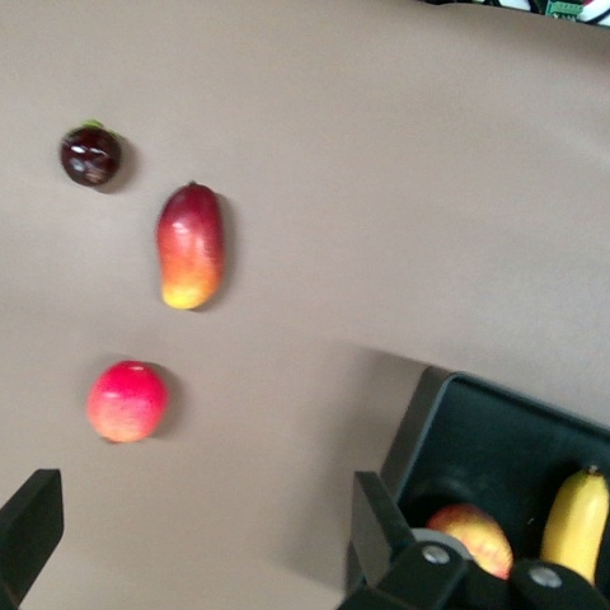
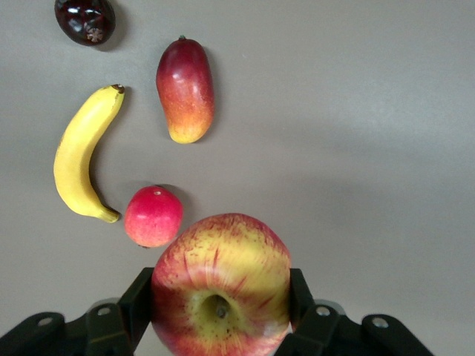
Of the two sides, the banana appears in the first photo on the right.
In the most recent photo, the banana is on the left.
